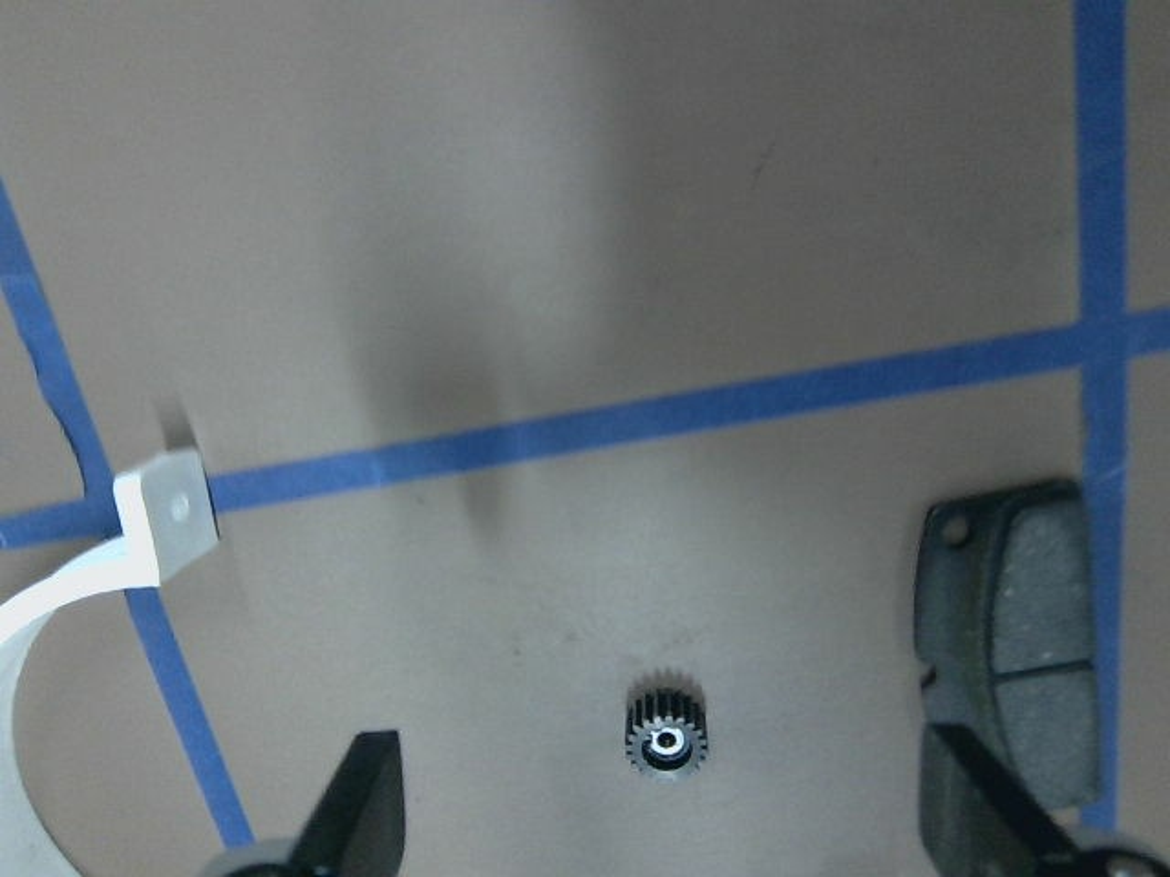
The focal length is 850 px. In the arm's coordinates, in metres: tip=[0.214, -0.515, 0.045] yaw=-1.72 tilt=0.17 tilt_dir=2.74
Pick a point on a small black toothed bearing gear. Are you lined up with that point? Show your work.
Small black toothed bearing gear: at (664, 717)
Where the gripper would land: (649, 602)
Offset right in the picture: about 0.003 m
Offset up in the picture: about -0.029 m
Picture right, in the arm's axes = (cos(yaw), sin(yaw)) = (cos(-1.72), sin(-1.72)) = (-0.149, -0.989)
Picture up, in the arm's axes = (-sin(yaw), cos(yaw)) = (0.989, -0.149)
Move = offset right * picture right + offset up * picture up = 0.003 * (-0.149, -0.989) + (-0.029) * (0.989, -0.149) = (-0.029, 0.001) m
Target = tip + move = (0.214, -0.515) + (-0.029, 0.001) = (0.185, -0.514) m
Length of the move = sqrt((-0.029)^2 + 0.001^2) = 0.029 m
Lined up (within 0.02 m)? 0.029 >= 0.02, so no
